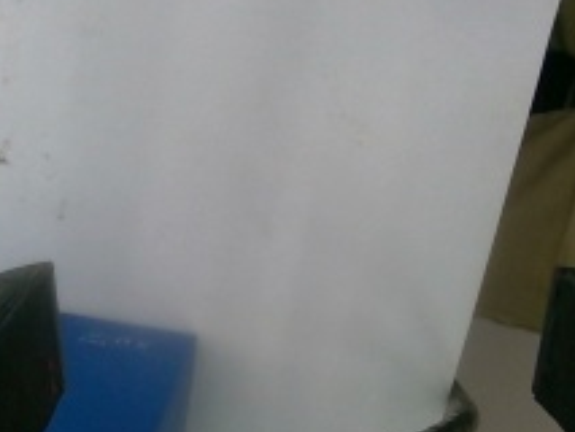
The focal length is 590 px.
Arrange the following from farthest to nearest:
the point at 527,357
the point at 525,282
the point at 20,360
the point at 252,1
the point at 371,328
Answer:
the point at 527,357, the point at 525,282, the point at 371,328, the point at 252,1, the point at 20,360

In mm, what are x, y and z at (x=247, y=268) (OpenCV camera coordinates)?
(-22, 28, 306)

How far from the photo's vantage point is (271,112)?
297mm

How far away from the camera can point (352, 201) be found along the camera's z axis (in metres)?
0.303

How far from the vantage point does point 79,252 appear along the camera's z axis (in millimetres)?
302

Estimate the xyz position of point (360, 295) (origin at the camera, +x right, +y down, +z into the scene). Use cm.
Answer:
(3.8, 4.2, 30.9)

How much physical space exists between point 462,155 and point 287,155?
0.087 meters

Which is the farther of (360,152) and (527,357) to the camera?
(527,357)

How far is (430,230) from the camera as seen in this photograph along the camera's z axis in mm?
306

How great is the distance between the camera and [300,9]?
292 mm

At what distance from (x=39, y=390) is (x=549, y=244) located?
38.3 centimetres

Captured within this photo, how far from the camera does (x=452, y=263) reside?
0.309 meters

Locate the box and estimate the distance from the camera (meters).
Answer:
(114, 376), 0.244 meters

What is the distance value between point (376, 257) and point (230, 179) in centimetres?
8.5

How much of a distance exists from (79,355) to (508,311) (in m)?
0.310

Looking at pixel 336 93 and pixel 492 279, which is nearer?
pixel 336 93

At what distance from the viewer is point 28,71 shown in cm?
29.1

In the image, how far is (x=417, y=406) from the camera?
0.318 metres
